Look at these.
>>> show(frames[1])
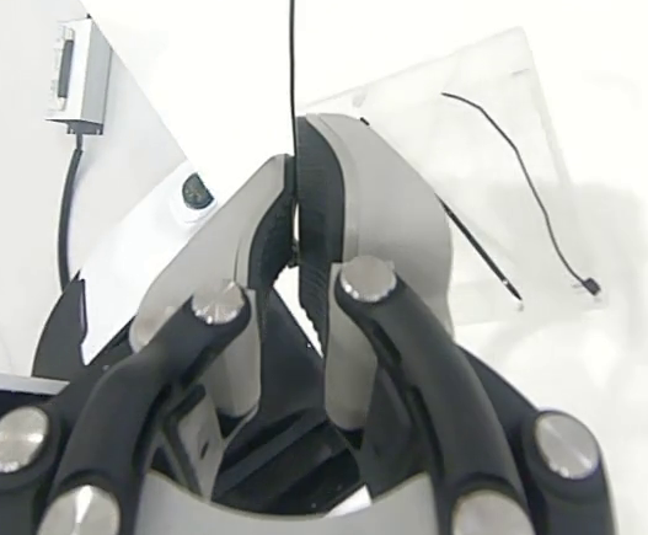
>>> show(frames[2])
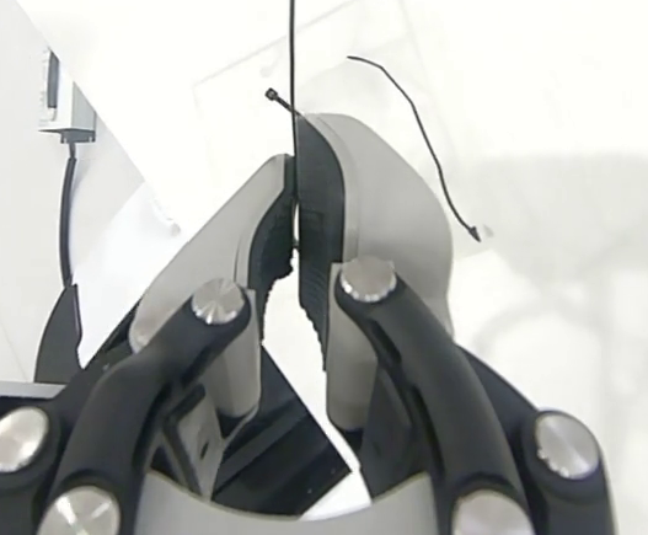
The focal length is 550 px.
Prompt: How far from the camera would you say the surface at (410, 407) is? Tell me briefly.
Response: About 8.0 centimetres from the camera.

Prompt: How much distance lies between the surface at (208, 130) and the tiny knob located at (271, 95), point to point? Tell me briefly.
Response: Estimated: 4.3 centimetres.

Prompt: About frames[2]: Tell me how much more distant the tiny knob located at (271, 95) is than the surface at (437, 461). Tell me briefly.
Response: 16.0 centimetres behind.

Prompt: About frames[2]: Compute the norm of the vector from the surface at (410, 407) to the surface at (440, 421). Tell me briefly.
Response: My estimate is 0.5 centimetres.

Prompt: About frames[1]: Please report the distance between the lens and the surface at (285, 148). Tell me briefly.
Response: Its depth is about 26.3 centimetres.

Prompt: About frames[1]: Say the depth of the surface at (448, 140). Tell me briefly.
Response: The camera is 22.8 centimetres from the surface at (448, 140).

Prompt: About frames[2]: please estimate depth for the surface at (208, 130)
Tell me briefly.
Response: Maybe 25.8 centimetres.

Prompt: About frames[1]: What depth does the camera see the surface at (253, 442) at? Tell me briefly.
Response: 69.2 centimetres, roughly.

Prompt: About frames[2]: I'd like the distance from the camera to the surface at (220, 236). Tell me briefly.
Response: 10.2 centimetres or so.

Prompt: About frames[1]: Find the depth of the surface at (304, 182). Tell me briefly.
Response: 11.7 centimetres from the camera.

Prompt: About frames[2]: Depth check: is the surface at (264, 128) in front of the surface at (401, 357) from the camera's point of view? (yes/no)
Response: No.

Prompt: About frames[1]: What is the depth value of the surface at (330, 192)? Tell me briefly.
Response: The camera is 10.7 centimetres from the surface at (330, 192).

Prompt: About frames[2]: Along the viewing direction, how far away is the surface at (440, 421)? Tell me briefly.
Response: Its depth is about 7.6 centimetres.

